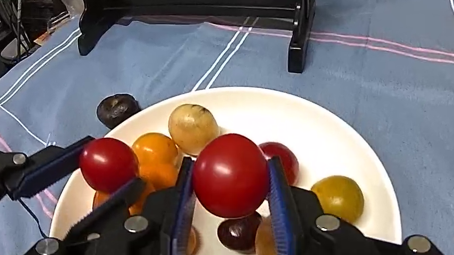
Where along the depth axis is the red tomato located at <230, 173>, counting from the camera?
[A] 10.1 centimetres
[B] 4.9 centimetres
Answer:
A
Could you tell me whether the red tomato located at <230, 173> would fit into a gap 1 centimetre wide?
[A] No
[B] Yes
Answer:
A
